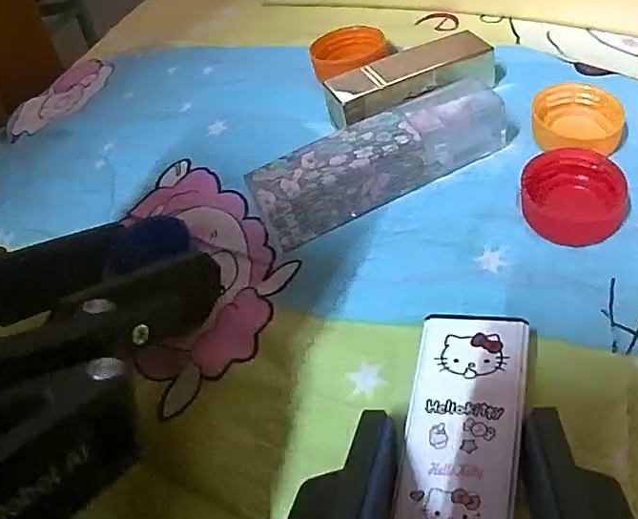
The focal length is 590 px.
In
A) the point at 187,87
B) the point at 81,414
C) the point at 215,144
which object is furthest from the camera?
the point at 187,87

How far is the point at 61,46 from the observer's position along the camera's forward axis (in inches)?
65.18

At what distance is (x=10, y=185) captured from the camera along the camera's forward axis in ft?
0.765

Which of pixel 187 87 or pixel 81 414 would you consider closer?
pixel 81 414

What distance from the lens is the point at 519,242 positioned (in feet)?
0.509

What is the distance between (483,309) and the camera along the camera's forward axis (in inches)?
5.68

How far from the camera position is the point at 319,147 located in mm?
172

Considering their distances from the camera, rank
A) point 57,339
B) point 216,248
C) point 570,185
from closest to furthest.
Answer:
point 57,339 → point 570,185 → point 216,248

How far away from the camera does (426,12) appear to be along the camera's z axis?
0.823 ft

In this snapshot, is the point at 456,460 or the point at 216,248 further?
the point at 216,248

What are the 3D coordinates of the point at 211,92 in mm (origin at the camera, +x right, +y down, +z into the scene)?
(-48, -70, 239)

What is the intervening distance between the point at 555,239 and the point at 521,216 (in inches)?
0.54

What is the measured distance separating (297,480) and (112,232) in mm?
95

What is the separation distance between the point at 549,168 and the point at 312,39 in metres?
0.138

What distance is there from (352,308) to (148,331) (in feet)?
0.177

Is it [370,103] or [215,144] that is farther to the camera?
[215,144]

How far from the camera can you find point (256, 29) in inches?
10.67

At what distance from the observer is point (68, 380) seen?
9.3 centimetres

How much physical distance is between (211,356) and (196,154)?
8.8cm

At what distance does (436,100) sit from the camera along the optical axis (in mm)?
176

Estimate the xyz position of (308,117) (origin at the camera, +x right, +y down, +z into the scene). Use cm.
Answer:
(-0.5, -5.2, 21.3)

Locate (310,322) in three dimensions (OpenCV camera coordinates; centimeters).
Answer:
(-0.2, 1.7, 15.5)
